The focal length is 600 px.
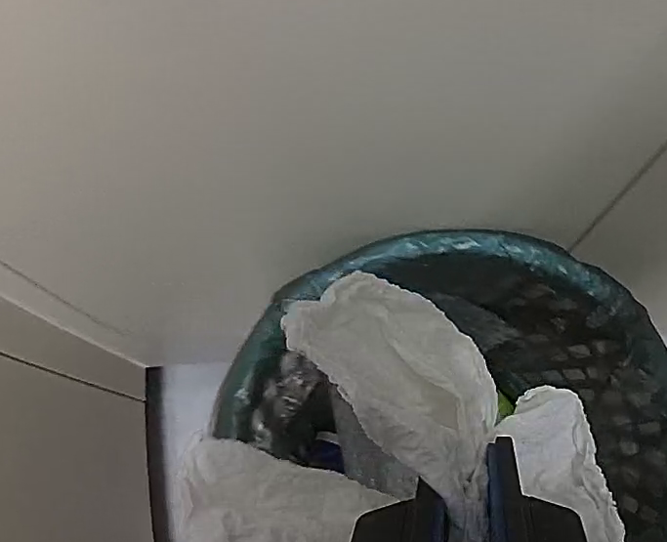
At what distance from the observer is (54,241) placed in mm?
266

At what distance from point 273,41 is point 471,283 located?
0.588 ft

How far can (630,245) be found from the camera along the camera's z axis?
29.3 cm

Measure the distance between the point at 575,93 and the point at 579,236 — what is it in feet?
0.401

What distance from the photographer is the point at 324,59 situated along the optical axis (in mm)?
167

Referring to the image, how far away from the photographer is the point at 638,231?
0.279 metres

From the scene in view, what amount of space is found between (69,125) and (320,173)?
0.096m

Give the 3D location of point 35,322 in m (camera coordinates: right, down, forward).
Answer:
(-0.207, 0.030, 0.377)

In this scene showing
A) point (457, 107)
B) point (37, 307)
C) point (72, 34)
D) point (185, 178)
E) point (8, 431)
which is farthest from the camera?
point (8, 431)

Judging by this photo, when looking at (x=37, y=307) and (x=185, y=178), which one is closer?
(x=185, y=178)

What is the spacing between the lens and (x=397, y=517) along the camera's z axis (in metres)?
0.092

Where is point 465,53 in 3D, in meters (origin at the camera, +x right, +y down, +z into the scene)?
(0.036, -0.063, 0.163)

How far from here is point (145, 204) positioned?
241mm

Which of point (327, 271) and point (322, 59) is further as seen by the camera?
point (327, 271)

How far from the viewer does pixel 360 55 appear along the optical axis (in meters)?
0.165

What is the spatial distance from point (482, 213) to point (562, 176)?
0.139 feet

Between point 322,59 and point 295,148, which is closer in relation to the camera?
point 322,59

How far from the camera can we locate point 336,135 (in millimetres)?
204

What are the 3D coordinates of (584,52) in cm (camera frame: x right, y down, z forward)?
(7.1, -6.7, 15.9)

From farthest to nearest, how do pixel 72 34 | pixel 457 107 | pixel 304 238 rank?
1. pixel 304 238
2. pixel 457 107
3. pixel 72 34

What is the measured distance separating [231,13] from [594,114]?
124 mm

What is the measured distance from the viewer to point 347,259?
0.966 ft

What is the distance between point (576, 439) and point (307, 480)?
5.9 centimetres
